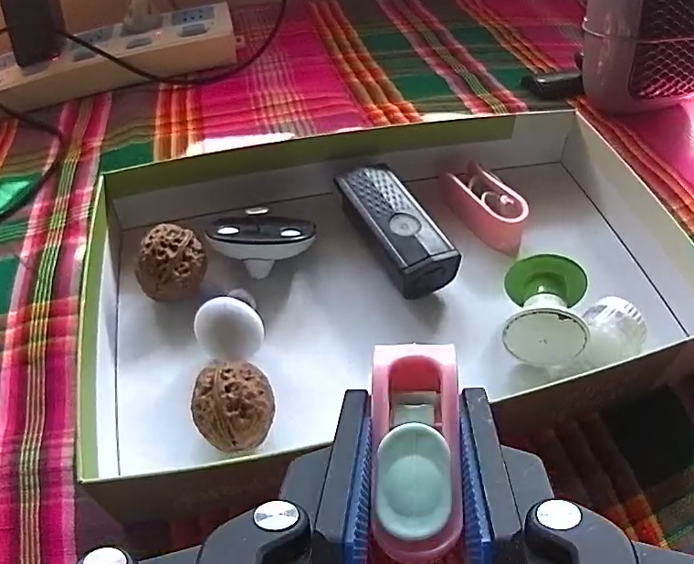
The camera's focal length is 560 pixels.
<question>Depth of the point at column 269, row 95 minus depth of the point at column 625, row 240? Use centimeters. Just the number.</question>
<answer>9.3</answer>
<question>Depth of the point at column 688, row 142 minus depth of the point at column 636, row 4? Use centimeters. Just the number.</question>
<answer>5.2</answer>
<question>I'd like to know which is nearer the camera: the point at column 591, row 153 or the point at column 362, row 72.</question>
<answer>point at column 591, row 153</answer>
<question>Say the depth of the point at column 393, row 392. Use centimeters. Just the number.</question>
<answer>11.4</answer>
